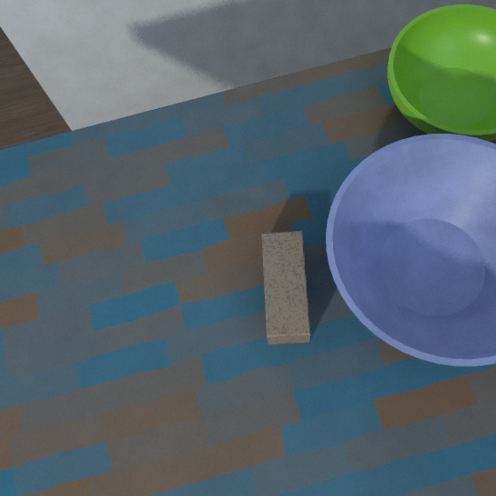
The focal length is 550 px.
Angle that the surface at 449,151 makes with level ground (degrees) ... 57°
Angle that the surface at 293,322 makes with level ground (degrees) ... 0°
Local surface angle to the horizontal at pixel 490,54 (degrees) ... 41°
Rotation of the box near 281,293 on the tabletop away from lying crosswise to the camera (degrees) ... 88°
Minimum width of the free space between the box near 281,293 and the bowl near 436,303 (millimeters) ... 27 millimeters
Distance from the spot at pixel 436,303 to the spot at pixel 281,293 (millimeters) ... 125 millimeters
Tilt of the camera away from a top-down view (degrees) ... 21°
